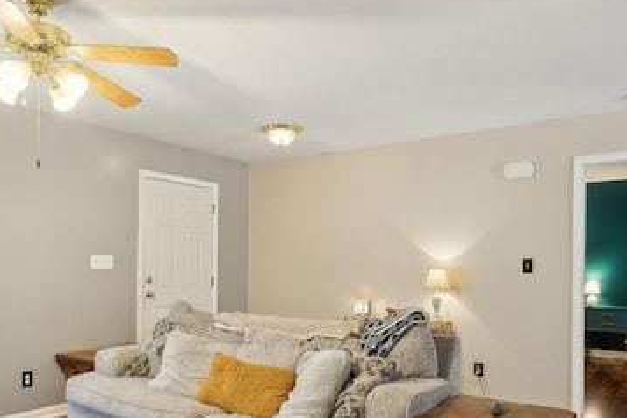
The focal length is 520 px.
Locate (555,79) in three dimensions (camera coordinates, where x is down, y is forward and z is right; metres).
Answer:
(-0.80, 3.50, 1.54)

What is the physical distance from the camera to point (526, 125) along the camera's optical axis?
453 cm

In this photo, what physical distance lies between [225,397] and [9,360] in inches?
77.4

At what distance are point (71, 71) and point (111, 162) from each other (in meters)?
2.27

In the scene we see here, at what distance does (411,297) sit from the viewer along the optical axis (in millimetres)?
4977

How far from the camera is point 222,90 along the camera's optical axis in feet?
12.1

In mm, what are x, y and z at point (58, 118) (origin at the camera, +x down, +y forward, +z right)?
(-710, 4215, -2049)

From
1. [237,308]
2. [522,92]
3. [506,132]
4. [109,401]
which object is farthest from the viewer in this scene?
[237,308]

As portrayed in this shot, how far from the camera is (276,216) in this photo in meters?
5.89

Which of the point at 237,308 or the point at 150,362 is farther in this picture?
the point at 237,308

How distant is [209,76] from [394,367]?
6.97ft

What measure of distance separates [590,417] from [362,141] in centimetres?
308

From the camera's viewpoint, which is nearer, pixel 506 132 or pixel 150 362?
pixel 150 362

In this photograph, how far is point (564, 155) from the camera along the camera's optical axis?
171 inches

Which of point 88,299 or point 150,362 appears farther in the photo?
point 88,299

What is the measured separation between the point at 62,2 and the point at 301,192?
3.53 meters

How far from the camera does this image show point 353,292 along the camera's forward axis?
5317 millimetres

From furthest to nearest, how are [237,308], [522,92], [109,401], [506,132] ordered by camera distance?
[237,308]
[506,132]
[522,92]
[109,401]

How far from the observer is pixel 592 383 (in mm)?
5399

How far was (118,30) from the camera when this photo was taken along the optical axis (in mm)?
2770

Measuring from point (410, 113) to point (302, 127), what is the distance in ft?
3.06

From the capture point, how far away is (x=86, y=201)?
436 centimetres

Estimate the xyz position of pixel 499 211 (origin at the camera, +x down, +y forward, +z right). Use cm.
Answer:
(4, 459, 159)
